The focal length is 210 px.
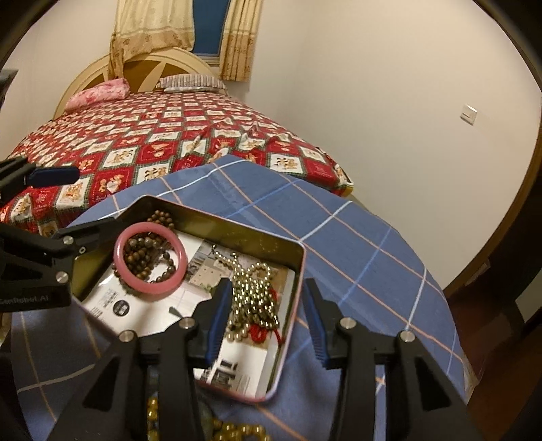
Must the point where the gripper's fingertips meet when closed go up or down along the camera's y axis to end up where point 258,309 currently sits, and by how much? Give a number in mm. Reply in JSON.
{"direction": "down", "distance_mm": 30}

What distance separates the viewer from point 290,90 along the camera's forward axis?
187.3 cm

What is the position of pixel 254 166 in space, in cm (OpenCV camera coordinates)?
(-1.8, -12.0, 36.7)

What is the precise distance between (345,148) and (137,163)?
149.6cm

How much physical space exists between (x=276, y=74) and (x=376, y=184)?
1745mm

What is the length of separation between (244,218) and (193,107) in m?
0.921

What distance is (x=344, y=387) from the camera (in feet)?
0.150

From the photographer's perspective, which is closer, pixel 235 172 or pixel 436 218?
pixel 235 172

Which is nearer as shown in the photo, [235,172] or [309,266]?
[309,266]

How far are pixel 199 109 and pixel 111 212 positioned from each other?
0.816 m

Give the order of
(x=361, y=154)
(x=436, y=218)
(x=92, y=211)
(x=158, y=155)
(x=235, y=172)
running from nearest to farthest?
(x=92, y=211)
(x=235, y=172)
(x=158, y=155)
(x=436, y=218)
(x=361, y=154)

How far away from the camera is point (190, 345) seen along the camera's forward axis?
0.067 meters

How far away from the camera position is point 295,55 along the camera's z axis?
1617mm

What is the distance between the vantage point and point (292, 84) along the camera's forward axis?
1.811 metres

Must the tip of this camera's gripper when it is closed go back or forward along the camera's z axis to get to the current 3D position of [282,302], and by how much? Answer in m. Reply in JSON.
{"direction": "forward", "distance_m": 0.068}

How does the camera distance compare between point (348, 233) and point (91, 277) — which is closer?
point (91, 277)

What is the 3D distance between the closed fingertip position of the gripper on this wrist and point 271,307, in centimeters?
5.7

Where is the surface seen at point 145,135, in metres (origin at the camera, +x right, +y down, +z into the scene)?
(-0.332, -0.267, 0.463)

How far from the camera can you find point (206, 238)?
24.1 cm

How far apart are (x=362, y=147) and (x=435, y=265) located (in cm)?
94.5

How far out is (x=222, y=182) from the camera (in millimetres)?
324

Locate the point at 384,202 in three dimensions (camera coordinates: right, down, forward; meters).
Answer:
(0.815, -0.199, 1.227)

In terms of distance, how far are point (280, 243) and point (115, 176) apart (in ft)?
1.146

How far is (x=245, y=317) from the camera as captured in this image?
16.6 cm

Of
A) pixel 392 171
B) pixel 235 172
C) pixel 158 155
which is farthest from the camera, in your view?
pixel 392 171

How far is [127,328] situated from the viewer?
144 millimetres

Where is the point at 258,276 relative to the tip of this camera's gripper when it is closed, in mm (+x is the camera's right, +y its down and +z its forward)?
(-7, 12, 91)
